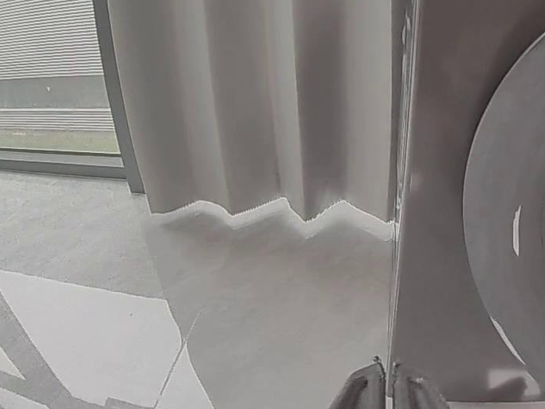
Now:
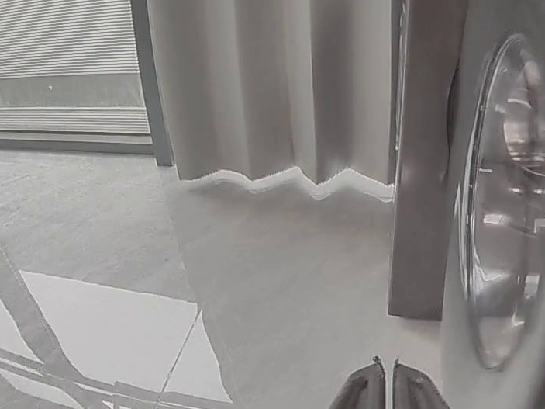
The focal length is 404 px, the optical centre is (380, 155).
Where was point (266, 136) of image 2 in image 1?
[246, 165]
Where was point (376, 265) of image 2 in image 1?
[373, 327]
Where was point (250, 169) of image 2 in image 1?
[229, 202]
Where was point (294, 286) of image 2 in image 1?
[276, 355]
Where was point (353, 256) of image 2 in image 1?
[346, 315]
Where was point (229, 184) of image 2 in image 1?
[207, 217]
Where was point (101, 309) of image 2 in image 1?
[58, 376]
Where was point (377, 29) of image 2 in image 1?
[375, 42]
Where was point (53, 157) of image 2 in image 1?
[24, 179]
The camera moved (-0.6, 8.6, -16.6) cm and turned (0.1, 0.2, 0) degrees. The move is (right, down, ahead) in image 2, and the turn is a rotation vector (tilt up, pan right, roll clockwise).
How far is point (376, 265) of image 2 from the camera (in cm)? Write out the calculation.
In image 1: (373, 327)
Lens distortion: too large to triangulate
Depth by eye ≈ 94.3 cm
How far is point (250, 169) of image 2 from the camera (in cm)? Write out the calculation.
In image 1: (229, 202)
Lens distortion: too large to triangulate
Depth by eye ≈ 120.7 cm
